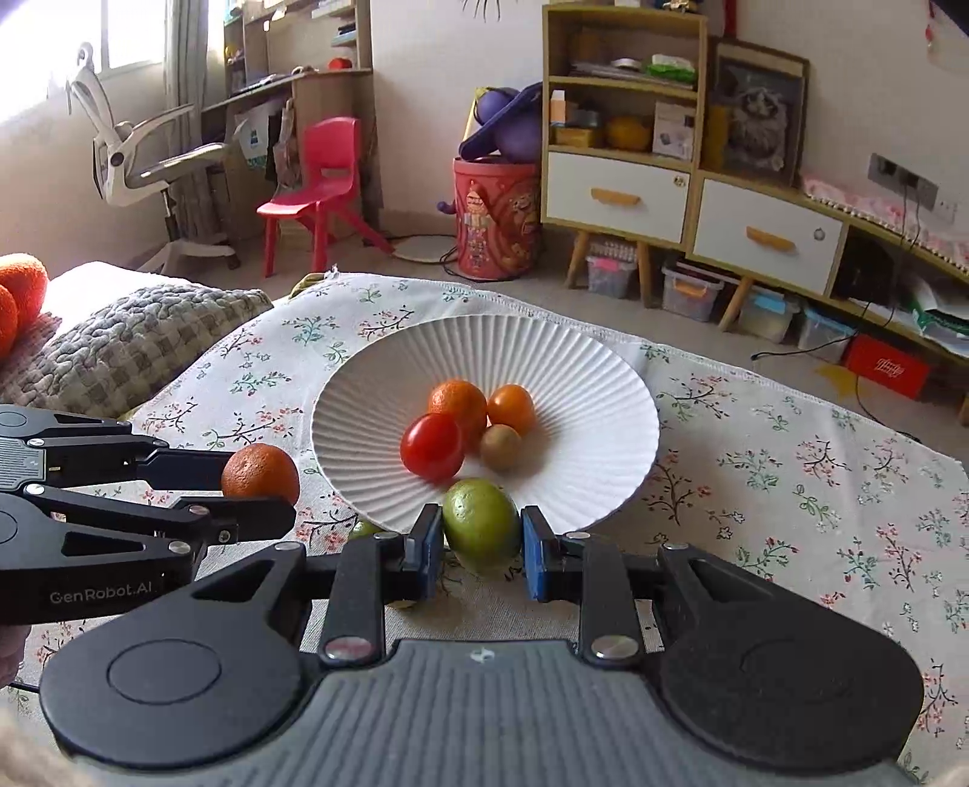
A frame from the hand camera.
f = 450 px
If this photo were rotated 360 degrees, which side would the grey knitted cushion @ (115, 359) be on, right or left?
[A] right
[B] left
B

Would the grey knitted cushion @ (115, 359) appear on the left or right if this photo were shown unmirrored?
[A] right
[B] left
B

